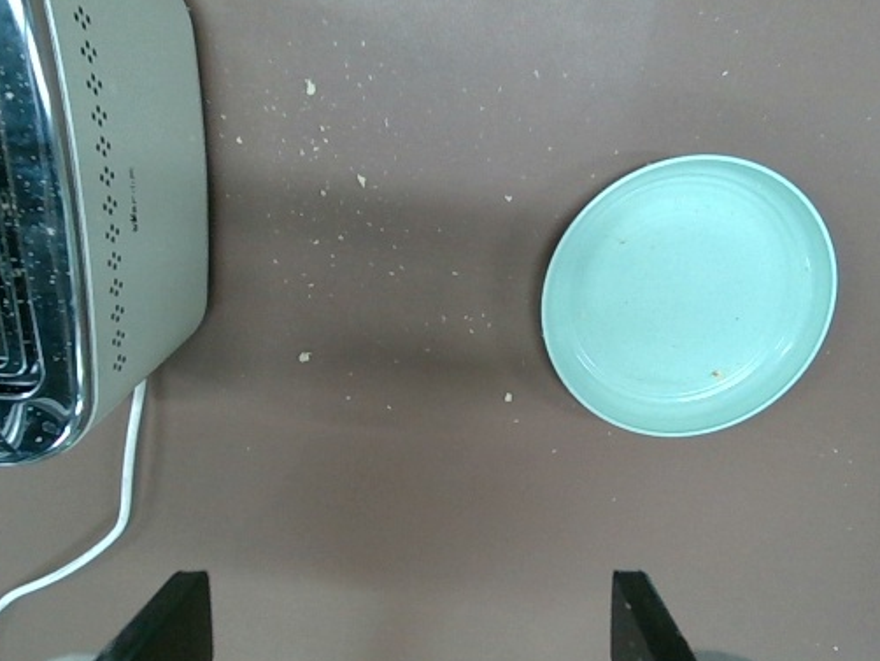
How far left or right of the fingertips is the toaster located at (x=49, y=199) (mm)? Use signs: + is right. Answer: -155
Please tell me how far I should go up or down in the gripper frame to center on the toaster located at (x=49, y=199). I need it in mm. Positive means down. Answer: -105
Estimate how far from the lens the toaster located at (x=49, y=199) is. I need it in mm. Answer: 274
